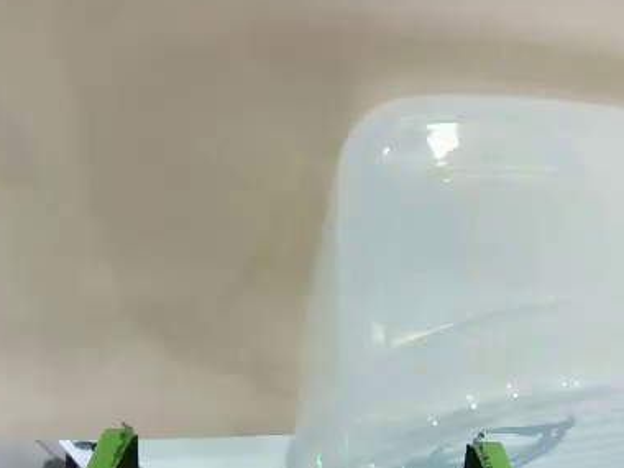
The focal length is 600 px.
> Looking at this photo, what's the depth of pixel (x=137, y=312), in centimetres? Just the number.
20.0
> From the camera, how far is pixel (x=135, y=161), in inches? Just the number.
6.2
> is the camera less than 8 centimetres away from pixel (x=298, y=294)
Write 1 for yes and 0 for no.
0
